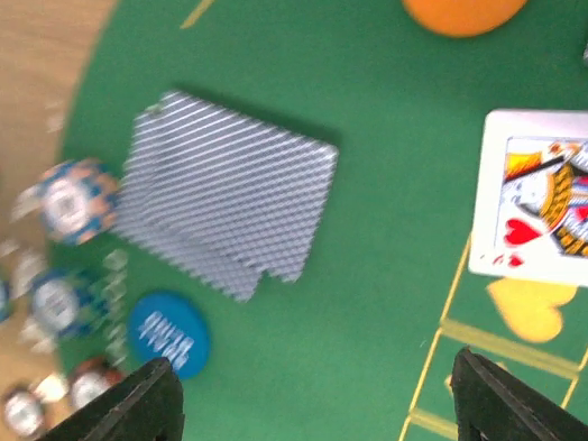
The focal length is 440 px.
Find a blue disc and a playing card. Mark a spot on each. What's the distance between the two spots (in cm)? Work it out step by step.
Blue disc: at (165, 327), depth ~ 22.5 cm
Playing card: at (575, 210), depth ~ 15.7 cm
Gap across the image ~ 18.0 cm
Depth gap = 22.5 - 15.7 = 6.8 cm
Straight-line distance = sqrt(gap across the image**2 + depth gap**2) = sqrt(18.0**2 + 6.8**2) = 19.2 cm
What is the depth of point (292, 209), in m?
0.188
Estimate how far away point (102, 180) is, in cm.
21.7
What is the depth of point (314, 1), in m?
0.173
